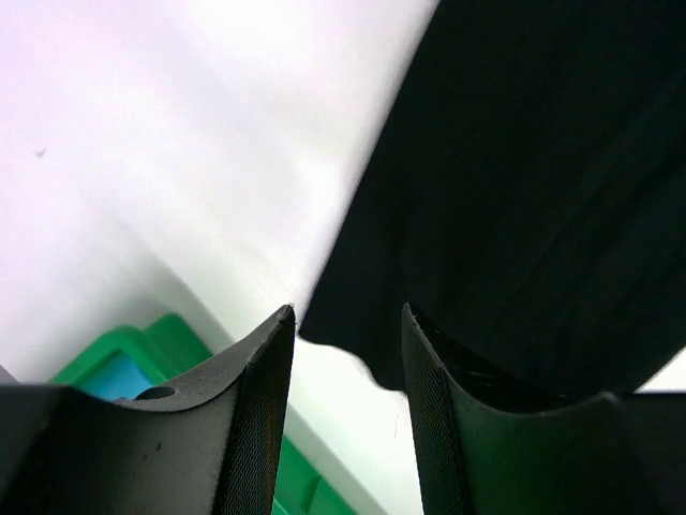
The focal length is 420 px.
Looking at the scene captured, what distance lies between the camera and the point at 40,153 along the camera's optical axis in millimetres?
294

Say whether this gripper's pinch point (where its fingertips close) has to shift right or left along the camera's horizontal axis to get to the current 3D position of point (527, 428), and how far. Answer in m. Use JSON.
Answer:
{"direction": "right", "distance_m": 0.021}

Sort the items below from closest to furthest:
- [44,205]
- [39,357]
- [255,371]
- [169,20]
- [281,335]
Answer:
[255,371] < [281,335] < [169,20] < [44,205] < [39,357]

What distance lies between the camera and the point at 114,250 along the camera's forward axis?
30.9 centimetres

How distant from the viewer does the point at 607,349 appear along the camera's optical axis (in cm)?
26.2

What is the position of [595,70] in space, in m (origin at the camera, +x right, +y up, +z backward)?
(0.126, 0.097, -0.212)

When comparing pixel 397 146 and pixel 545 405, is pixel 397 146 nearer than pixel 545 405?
No

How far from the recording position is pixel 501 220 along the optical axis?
0.817ft

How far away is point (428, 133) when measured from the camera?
0.789ft

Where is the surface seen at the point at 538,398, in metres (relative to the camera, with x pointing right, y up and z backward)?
(0.032, -0.023, -0.069)

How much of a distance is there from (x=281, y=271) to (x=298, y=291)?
0.70 inches

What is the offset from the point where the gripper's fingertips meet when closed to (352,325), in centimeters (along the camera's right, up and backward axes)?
(0.4, -2.8, -14.4)

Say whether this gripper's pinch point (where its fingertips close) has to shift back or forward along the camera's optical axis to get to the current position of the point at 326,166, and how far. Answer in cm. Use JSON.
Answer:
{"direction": "forward", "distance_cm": 10.9}

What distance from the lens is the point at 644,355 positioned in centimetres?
25.9

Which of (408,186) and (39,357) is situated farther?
(39,357)

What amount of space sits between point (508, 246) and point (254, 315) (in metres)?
0.18

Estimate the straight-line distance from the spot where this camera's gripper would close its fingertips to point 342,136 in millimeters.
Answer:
137

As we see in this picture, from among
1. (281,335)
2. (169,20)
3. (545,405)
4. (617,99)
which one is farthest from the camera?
(169,20)

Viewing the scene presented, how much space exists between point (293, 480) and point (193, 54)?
0.975ft

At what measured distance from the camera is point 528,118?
0.745ft

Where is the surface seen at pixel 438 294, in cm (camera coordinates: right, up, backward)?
(5.8, -2.3, -27.3)

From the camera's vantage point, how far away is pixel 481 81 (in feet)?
0.74

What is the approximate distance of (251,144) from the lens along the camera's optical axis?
263mm

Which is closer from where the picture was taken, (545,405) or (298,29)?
(545,405)

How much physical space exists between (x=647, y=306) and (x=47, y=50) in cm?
40.6

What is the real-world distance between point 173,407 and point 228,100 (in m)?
0.23

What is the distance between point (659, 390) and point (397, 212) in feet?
0.66
